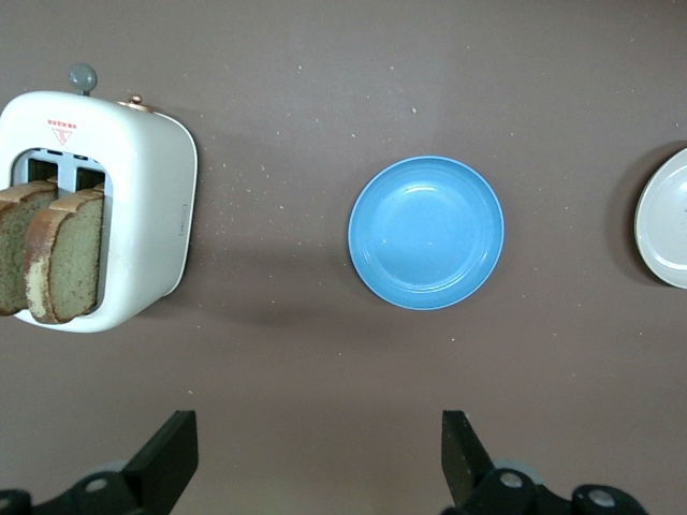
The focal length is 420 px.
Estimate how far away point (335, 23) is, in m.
0.49
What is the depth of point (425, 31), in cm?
49.7
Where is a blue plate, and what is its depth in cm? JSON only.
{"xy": [425, 227], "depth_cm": 54.3}
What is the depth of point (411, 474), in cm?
63.3
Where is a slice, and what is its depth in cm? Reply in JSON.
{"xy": [62, 238], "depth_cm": 32.0}
